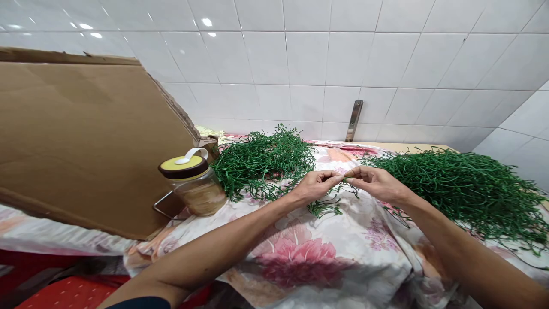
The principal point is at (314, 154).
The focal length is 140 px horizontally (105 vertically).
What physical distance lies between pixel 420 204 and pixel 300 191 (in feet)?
0.701

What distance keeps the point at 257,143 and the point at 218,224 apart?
305mm

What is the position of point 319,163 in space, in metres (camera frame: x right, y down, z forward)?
(0.020, 0.044, 0.527)

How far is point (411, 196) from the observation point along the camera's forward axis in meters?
0.245

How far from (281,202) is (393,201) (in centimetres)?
20.8

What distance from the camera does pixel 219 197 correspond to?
331mm

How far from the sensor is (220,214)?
0.321 metres

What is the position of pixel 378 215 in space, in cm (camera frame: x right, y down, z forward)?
(15.4, 19.3, 32.9)

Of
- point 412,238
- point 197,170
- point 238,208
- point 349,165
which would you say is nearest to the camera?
point 197,170

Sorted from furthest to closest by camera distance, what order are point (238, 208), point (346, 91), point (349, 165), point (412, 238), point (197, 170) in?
point (346, 91)
point (349, 165)
point (238, 208)
point (412, 238)
point (197, 170)

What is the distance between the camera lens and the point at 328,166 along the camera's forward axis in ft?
1.679

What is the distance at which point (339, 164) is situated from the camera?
52.0cm

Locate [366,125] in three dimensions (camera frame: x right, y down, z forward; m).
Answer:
(0.263, -0.189, 0.690)

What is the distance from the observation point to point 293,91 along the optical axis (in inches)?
23.16

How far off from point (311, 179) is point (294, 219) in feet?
0.445

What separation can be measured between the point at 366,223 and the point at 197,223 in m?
0.377

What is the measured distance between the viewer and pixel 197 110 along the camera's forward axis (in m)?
0.677

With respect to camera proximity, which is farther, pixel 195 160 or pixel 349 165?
pixel 349 165

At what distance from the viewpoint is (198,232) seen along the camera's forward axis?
0.293 m

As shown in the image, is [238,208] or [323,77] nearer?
[238,208]

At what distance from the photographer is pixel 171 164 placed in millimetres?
242

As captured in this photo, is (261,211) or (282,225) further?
(282,225)

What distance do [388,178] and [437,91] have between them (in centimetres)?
60.1
